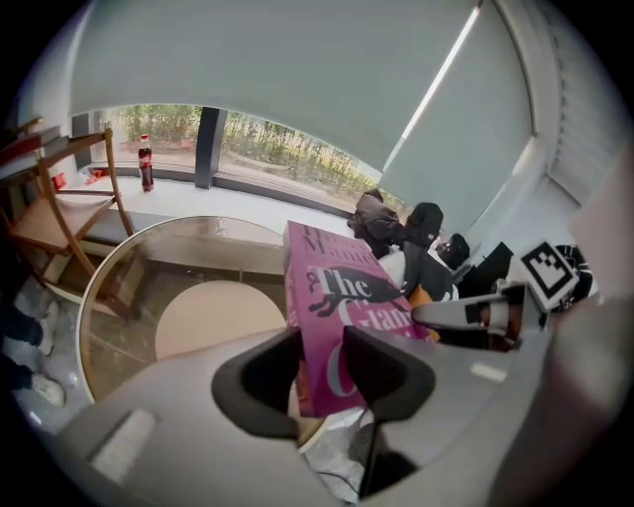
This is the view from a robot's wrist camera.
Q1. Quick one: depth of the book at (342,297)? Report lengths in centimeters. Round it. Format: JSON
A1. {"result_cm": 13}

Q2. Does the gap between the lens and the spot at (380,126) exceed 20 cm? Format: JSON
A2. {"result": true}

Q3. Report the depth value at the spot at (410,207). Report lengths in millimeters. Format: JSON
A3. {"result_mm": 983}

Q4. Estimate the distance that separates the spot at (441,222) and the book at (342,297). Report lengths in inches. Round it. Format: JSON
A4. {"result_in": 51}

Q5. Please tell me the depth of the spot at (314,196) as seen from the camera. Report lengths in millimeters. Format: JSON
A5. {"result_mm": 888}

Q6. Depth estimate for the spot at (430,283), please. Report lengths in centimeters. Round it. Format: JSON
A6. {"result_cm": 78}

